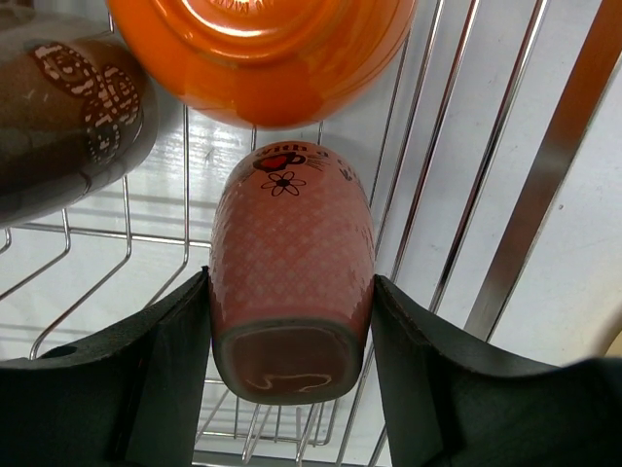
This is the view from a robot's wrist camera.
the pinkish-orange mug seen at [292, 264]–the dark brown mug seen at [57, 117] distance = 8.0 cm
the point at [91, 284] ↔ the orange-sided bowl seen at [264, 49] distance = 20.8 cm
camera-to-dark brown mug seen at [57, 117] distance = 10.8 cm
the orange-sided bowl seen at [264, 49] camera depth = 10.6 cm
